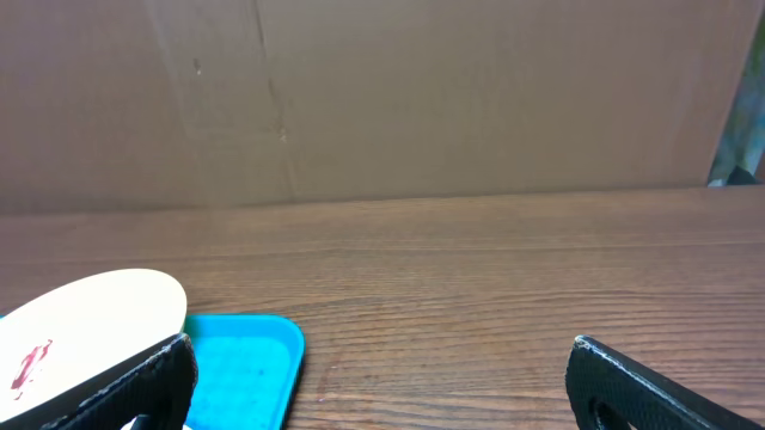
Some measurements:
With the camera unmoved, the horizontal direction the wet turquoise tray at pixel (248, 345) must move in to be centred is right.
The side of the image the wet turquoise tray at pixel (248, 345) must move toward to reach the white plate at pixel (89, 324) is the left.
